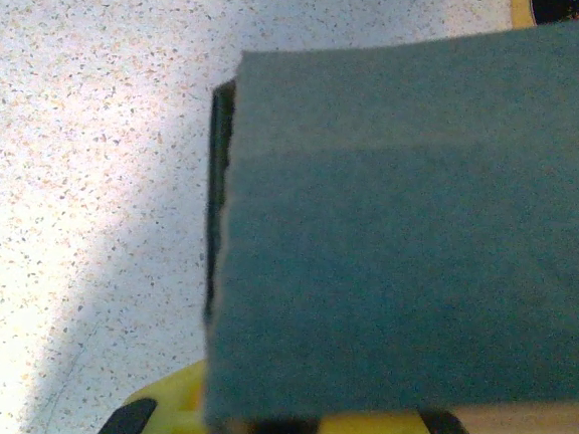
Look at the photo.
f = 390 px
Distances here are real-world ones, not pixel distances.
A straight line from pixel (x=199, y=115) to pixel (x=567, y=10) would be 11.8 inches long.
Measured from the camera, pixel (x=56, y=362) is 10.9 inches away.
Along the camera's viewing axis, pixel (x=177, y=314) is 11.4 inches out.
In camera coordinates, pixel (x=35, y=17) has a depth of 10.9 inches.
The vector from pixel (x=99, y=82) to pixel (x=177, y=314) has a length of 7.1 inches.
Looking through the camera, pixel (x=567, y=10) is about 12.3 inches away.
